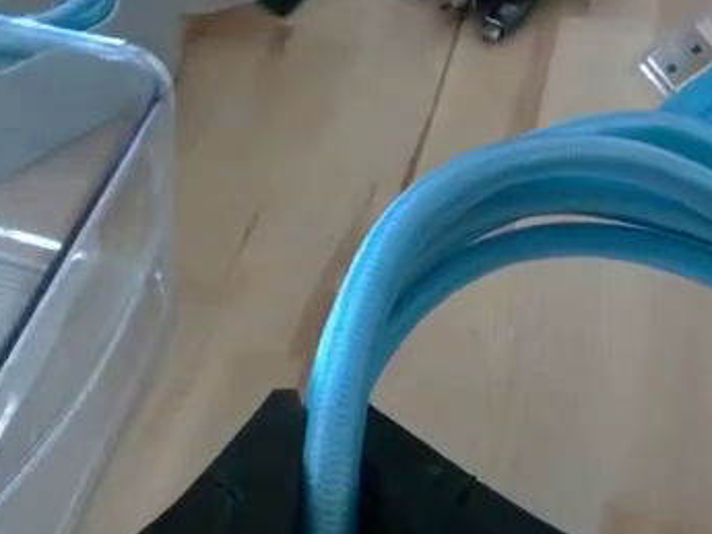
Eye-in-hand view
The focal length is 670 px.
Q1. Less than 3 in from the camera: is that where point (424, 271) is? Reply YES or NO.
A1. NO.

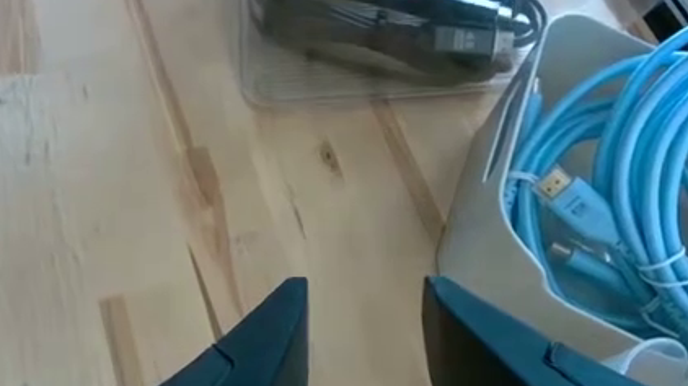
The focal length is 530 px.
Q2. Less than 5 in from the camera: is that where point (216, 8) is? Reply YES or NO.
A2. NO.

